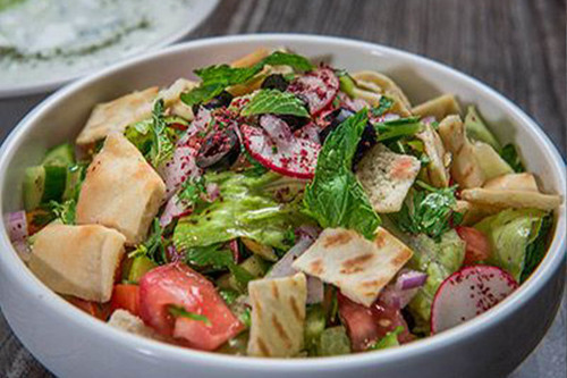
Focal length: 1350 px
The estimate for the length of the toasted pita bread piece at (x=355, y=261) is 4.1 centimetres.
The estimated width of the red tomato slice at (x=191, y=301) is 2.5 centimetres.
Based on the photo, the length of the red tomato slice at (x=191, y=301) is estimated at 4.0 centimetres.
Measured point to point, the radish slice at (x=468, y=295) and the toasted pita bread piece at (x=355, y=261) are 4.6 centimetres apart.
